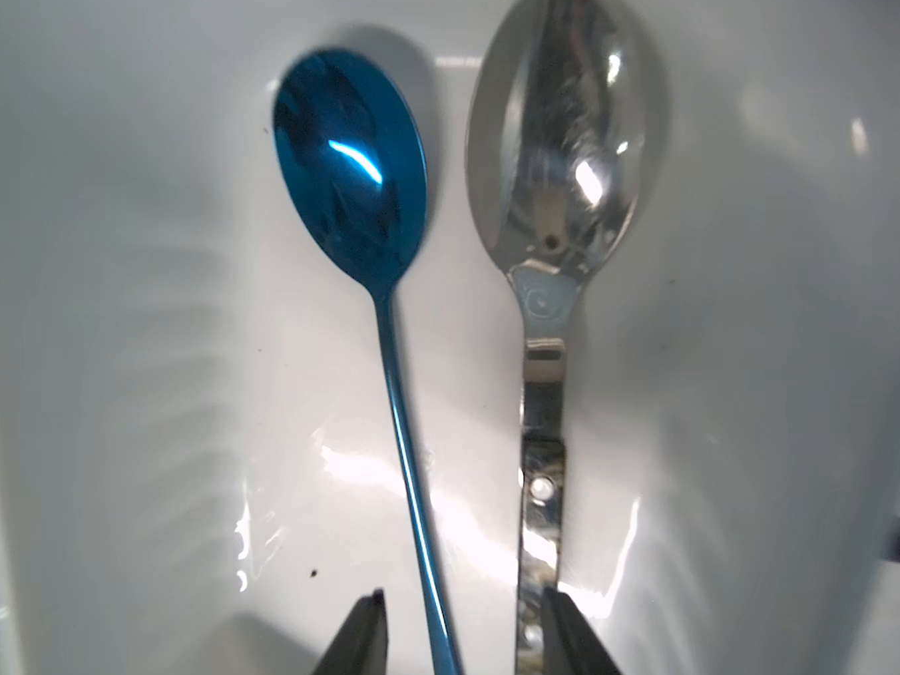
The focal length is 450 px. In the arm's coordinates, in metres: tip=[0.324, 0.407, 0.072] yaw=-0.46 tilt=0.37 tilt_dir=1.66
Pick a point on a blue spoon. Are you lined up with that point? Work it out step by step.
Blue spoon: pixel (346, 136)
Where the gripper would land: (481, 495)
Offset right in the image ≈ -0.035 m
Offset up in the image ≈ 0.099 m
Image right, in the arm's axes = (cos(yaw), sin(yaw)) = (cos(-0.46), sin(-0.46)) = (0.896, -0.444)
Image up, in the arm's axes = (-sin(yaw), cos(yaw)) = (0.444, 0.896)
Move = offset right × image right + offset up × image up = -0.035 × (0.896, -0.444) + 0.099 × (0.444, 0.896) = (0.013, 0.104) m
Goal = tip + move = (0.324, 0.407) + (0.013, 0.104) = (0.337, 0.511) m
Distance to move = √(0.013² + 0.104²) = 0.105 m
Lined up (within 0.02 m)? 0.105 ≥ 0.02, so no
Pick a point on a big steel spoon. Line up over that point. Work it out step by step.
Big steel spoon: pixel (554, 122)
Where the gripper would land: (481, 495)
Offset right in the image ≈ 0.018 m
Offset up in the image ≈ 0.098 m
Image right, in the arm's axes = (cos(yaw), sin(yaw)) = (cos(-0.46), sin(-0.46)) = (0.896, -0.444)
Image up, in the arm's axes = (-sin(yaw), cos(yaw)) = (0.444, 0.896)
Move = offset right × image right + offset up × image up = 0.018 × (0.896, -0.444) + 0.098 × (0.444, 0.896) = (0.060, 0.080) m
Goal = tip + move = (0.324, 0.407) + (0.060, 0.080) = (0.384, 0.487) m
Distance to move = √(0.060² + 0.080²) = 0.100 m
Lined up already (within 0.02 m)? 0.100 ≥ 0.02, so no
